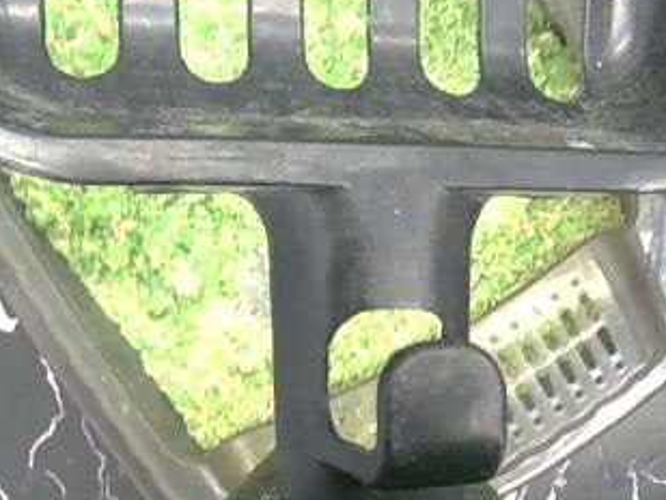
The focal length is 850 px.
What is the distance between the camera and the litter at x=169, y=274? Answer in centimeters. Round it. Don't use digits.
thirty-eight centimetres
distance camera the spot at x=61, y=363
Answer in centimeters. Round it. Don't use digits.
thirty-three centimetres
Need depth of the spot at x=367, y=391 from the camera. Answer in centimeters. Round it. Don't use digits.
nine centimetres
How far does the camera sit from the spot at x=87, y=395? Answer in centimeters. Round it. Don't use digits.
thirty-three centimetres
